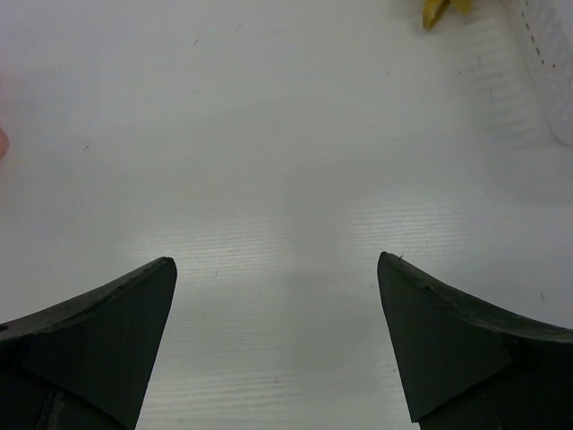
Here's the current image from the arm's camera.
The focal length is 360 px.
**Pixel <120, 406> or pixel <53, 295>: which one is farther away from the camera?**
pixel <53, 295>

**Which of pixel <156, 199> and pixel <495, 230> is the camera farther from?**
pixel <156, 199>

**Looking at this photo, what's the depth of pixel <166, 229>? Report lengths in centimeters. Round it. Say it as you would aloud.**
thirty-one centimetres

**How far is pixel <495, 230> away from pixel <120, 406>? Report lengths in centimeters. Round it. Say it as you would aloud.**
twenty-seven centimetres

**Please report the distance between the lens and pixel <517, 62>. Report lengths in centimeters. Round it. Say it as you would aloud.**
twenty-nine centimetres

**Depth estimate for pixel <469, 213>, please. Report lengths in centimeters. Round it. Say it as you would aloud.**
twenty-eight centimetres

